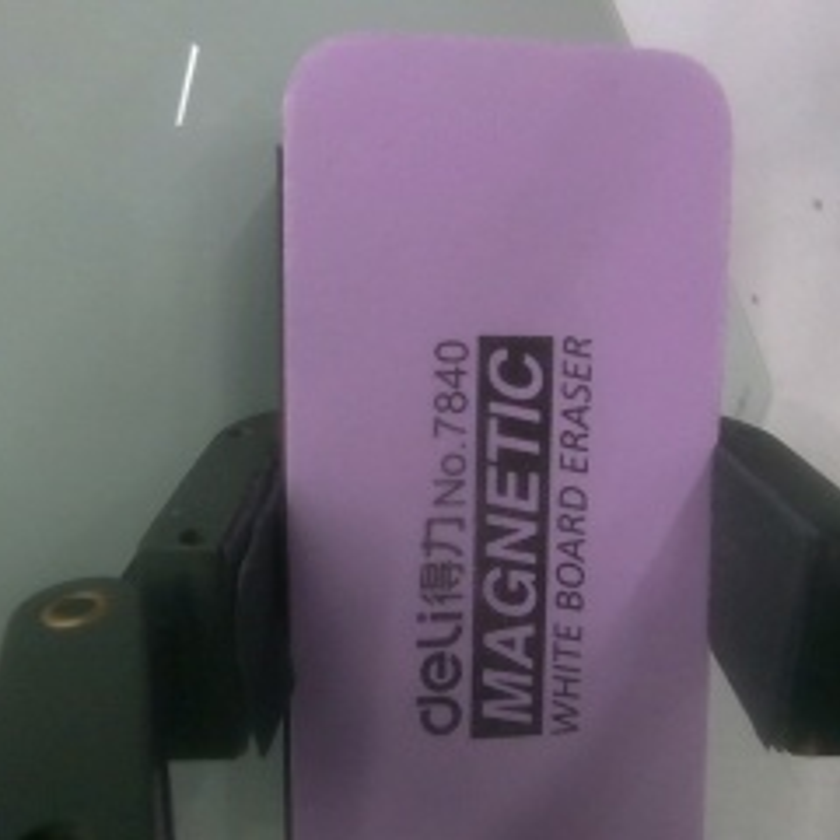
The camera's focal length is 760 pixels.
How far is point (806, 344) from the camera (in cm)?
23.3
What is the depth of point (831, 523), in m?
0.069
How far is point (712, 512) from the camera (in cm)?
8.4
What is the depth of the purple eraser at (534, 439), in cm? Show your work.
Physical size ≈ 4.6 cm
Opposite edges: (288, 439), (712, 439)
Size in the image = 712 - 288 = 424 px
Distance from the camera = focal length * physical size / size in the image = 760 * 4.6 / 424 = 8.2 cm
